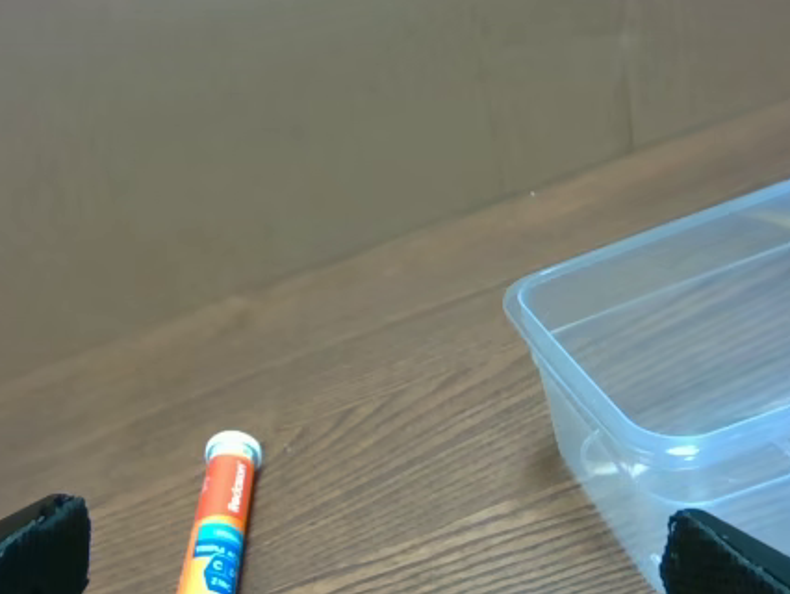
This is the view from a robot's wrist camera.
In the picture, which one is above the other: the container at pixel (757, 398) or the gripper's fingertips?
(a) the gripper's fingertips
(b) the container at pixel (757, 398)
(b)
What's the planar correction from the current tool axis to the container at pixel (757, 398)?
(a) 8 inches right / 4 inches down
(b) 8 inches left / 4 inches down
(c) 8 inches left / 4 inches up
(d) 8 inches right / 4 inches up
(a)
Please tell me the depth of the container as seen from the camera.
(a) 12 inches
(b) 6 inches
(a)
